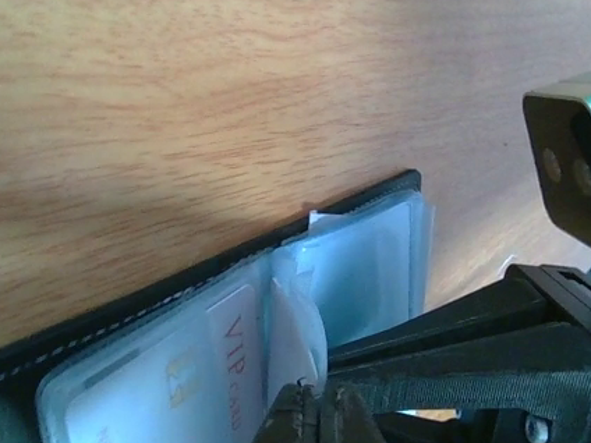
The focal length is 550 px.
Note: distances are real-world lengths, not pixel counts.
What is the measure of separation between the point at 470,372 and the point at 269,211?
0.206 ft

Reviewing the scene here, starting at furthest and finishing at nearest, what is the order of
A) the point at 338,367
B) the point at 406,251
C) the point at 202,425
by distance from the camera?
the point at 406,251 → the point at 338,367 → the point at 202,425

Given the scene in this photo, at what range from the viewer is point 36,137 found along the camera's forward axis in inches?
3.65

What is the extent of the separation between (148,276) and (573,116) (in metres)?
0.104

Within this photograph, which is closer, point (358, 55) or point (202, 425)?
point (202, 425)

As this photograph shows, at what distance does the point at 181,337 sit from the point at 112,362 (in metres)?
0.017

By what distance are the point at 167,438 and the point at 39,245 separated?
0.049m

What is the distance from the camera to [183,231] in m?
0.121

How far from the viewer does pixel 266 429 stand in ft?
0.246

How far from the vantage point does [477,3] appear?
0.703 feet

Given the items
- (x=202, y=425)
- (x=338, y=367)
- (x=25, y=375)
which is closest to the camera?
(x=25, y=375)

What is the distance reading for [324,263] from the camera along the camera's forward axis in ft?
0.500

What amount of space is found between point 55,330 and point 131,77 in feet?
0.162

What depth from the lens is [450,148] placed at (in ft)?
0.724

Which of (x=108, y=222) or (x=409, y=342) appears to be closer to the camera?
(x=108, y=222)

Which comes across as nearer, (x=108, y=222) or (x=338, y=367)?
(x=108, y=222)

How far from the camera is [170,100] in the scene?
0.112 metres

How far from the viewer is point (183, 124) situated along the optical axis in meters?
0.115

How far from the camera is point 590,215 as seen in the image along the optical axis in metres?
0.134

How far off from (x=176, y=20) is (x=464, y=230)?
0.591ft

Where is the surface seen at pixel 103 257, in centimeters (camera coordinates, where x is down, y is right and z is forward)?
(0.7, -3.7, 10.7)

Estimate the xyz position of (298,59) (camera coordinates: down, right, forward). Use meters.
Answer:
(-0.042, 0.001, 0.140)

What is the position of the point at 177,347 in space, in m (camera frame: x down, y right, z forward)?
(0.026, -0.025, 0.115)
